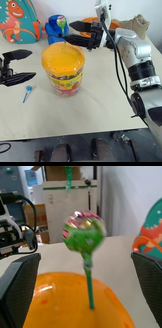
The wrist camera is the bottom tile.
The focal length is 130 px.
(1) Does the surface at <39, 257> or the surface at <152, 260> sit farther from the camera?
A. the surface at <39, 257> B. the surface at <152, 260>
Solution: A. the surface at <39, 257>
(2) Measure how far the surface at <81, 178> and the surface at <39, 257> are from each other.
A. 6.893 m B. 1.873 m C. 0.976 m D. 3.593 m
Solution: C. 0.976 m
(3) Could you figure out which of the surface at <25, 238> and the surface at <81, 178> is farther away?
A. the surface at <81, 178> B. the surface at <25, 238>
Solution: A. the surface at <81, 178>
(4) Need to know the nearer one: the surface at <10, 276> or the surface at <8, 227>.
A. the surface at <10, 276> B. the surface at <8, 227>
Solution: A. the surface at <10, 276>
(5) The surface at <66, 178> is how far from the camera?
A. 0.419 m B. 0.909 m C. 0.089 m D. 0.194 m
Solution: B. 0.909 m
(6) how far the surface at <8, 227> from the surface at <66, 178>
A. 0.810 m B. 0.378 m C. 1.737 m D. 0.176 m
Solution: A. 0.810 m
